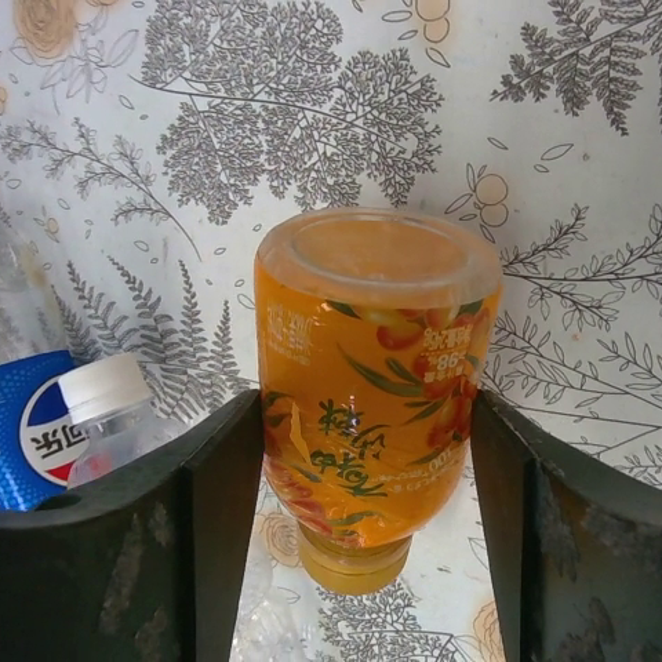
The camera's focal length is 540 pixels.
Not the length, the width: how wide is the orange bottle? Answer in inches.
The span of the orange bottle from edge to edge is 2.1 inches.
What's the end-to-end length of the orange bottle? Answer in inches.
Judging from the image, the orange bottle is about 4.6 inches long.
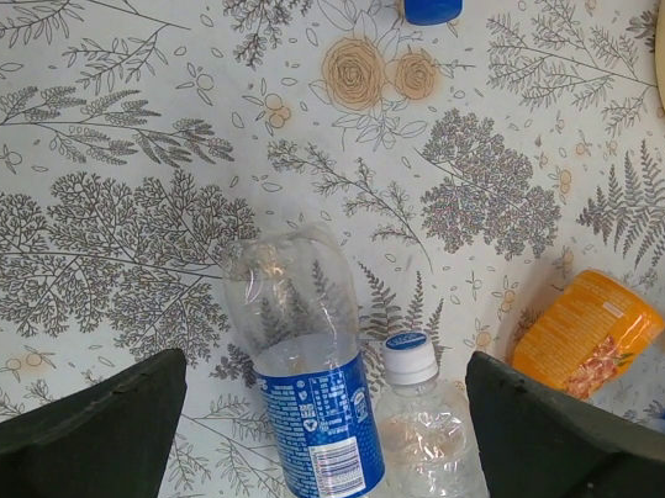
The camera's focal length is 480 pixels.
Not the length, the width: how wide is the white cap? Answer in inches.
The span of the white cap from edge to edge is 1.1 inches.
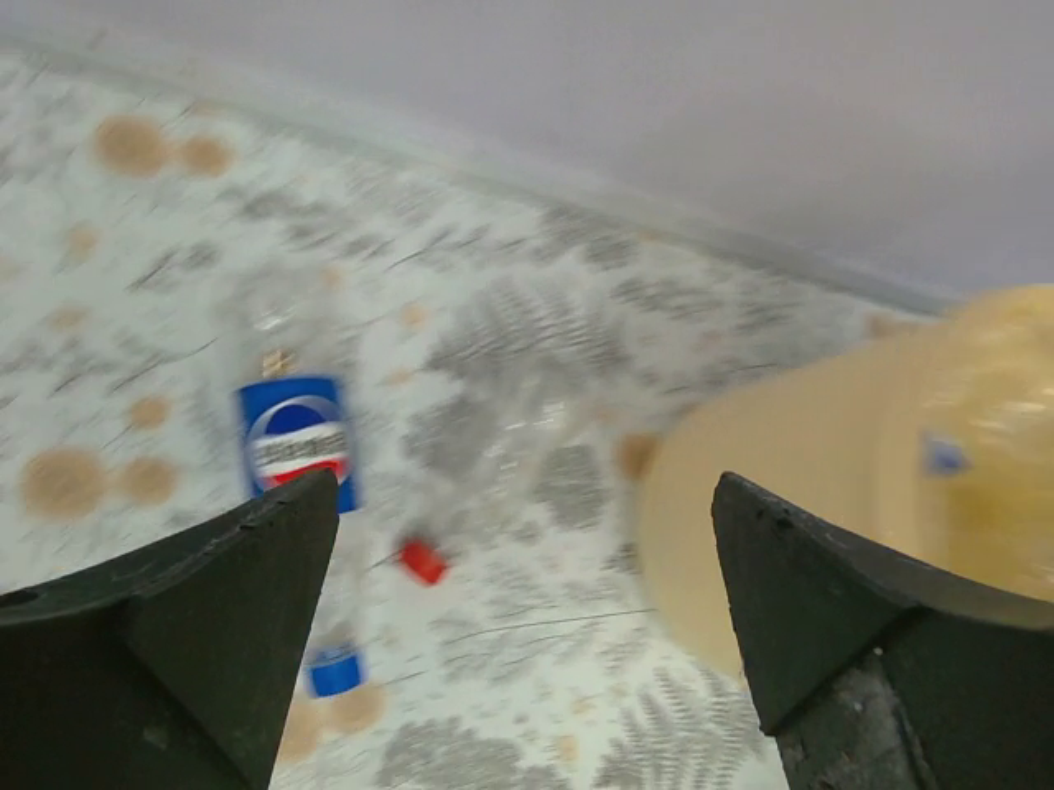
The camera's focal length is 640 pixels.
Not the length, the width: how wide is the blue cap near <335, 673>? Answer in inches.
The span of the blue cap near <335, 673> from edge to edge is 1.0 inches.
